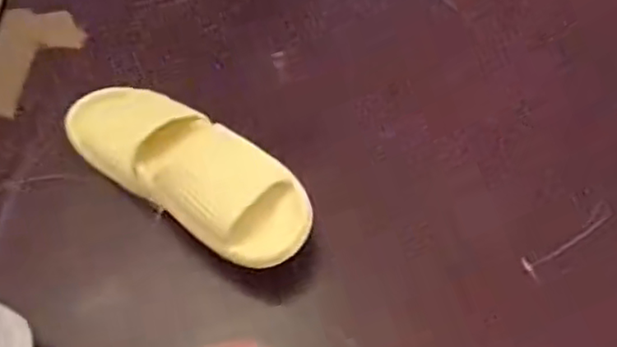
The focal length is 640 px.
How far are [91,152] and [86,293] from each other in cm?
14.8

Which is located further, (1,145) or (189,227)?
(1,145)

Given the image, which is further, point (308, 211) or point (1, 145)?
point (1, 145)

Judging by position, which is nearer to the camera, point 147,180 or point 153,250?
point 147,180

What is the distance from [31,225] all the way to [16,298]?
0.245 ft

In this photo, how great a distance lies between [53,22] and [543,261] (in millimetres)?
650

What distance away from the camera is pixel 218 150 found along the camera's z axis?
61.5 cm

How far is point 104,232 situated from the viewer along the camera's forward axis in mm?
688

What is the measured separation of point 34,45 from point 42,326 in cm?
35.8

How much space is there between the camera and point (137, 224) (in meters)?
0.70

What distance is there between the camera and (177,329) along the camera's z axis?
681mm

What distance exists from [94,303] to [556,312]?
0.46 m

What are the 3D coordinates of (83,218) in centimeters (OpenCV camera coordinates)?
(-23.8, 4.7, 68.2)

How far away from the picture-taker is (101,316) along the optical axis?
2.202ft

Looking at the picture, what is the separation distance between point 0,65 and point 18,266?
0.900 ft

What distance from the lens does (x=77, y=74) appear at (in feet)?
2.57

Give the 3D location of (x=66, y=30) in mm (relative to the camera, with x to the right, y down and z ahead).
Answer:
(-308, -183, 819)

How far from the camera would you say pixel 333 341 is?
24.11 inches

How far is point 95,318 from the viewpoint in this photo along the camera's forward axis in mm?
669

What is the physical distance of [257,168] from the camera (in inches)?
24.51

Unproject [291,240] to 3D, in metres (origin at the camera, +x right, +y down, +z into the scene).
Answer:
(-0.016, 0.062, 0.598)
